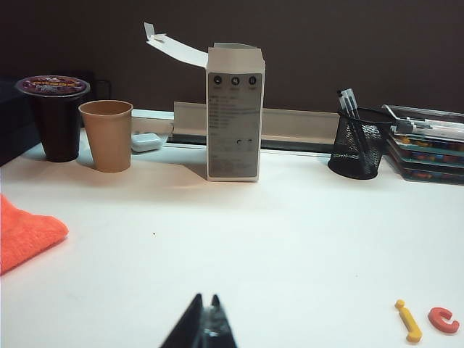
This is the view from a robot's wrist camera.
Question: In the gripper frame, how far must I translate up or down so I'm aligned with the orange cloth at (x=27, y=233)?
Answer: 5.4 in down

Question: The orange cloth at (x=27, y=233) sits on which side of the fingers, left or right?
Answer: Left

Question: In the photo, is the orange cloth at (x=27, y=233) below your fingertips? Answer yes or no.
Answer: No

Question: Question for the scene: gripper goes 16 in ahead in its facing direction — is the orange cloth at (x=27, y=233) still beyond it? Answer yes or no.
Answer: No

